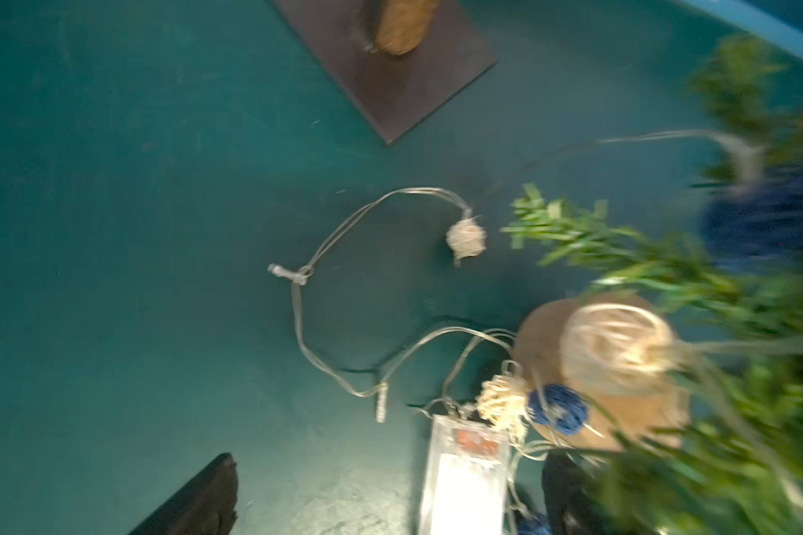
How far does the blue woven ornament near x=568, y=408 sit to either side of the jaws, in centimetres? 9.9 cm to the right or so.
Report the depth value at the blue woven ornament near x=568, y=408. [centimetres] About 17.2 cm.
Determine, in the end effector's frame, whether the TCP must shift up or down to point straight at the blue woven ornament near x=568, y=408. You'd move down.
